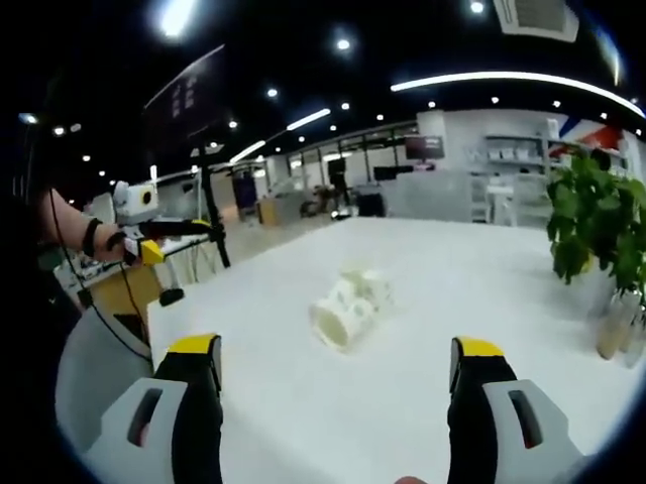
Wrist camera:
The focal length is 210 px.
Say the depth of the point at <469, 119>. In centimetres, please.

347.7 centimetres.

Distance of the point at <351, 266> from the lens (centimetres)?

43.3 centimetres.

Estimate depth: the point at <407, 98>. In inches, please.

143.4 inches.

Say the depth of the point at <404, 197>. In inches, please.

44.4 inches.

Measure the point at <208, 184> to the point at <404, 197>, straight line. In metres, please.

0.991 metres.

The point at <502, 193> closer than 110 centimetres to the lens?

Nope.

